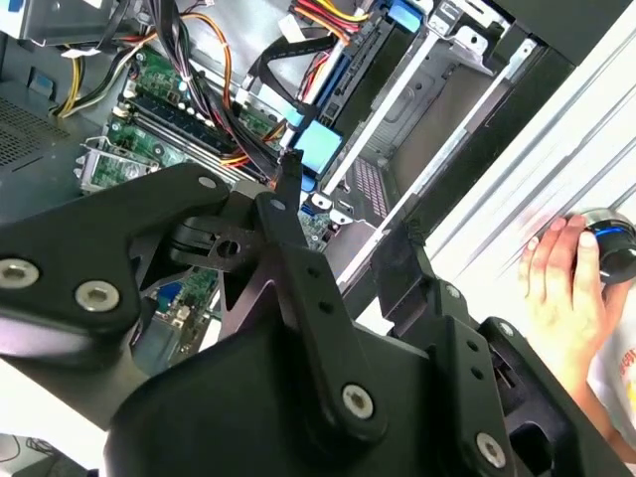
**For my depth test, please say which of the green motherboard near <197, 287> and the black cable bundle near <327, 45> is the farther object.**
the green motherboard

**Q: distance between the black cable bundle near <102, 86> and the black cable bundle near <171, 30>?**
5.1 inches

